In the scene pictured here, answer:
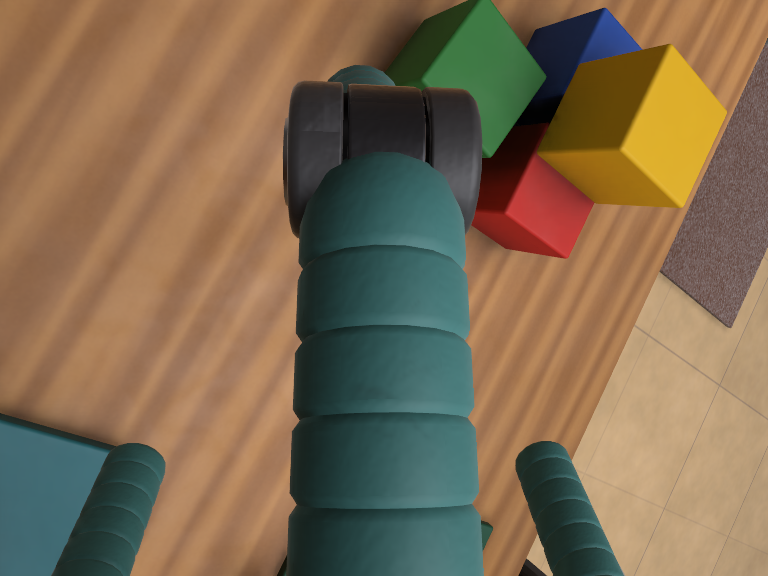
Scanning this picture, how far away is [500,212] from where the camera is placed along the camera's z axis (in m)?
0.302

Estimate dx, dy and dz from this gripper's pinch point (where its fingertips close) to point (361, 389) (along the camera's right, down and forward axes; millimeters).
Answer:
(6, -11, -91)

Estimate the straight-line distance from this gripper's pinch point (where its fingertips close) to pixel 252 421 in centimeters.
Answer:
19.9

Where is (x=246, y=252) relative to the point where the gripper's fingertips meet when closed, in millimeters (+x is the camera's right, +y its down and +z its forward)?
(-62, -36, 164)

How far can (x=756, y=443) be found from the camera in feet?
6.930

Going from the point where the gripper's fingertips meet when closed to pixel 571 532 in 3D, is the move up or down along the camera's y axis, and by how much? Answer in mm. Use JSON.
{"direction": "down", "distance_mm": 35}

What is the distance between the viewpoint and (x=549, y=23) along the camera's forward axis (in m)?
0.359

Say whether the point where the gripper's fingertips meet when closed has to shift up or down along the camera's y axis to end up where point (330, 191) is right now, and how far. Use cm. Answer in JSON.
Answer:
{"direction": "up", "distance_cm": 2.5}

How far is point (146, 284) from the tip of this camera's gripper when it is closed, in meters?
0.179

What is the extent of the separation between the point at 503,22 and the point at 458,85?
40mm

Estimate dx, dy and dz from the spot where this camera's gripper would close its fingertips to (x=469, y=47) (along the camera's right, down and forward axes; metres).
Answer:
(0.048, -0.131, 0.142)

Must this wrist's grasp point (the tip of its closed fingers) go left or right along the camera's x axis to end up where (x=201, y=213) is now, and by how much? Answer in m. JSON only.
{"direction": "left", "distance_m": 0.081}

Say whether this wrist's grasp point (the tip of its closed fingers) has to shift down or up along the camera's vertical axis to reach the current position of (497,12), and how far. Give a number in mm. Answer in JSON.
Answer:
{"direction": "up", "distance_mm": 150}

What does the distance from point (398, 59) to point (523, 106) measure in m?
0.071

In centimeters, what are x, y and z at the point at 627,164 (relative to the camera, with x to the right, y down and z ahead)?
(11.1, -5.7, 26.3)

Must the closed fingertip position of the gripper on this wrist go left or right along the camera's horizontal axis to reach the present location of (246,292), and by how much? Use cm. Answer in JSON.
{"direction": "left", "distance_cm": 6.3}

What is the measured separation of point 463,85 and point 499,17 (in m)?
0.038

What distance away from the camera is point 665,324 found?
1.746 m

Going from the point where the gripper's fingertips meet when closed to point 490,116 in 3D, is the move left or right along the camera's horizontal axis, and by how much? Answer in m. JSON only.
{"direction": "right", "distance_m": 0.060}

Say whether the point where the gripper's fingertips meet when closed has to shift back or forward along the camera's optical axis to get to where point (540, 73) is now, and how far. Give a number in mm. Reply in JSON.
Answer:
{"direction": "forward", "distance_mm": 164}
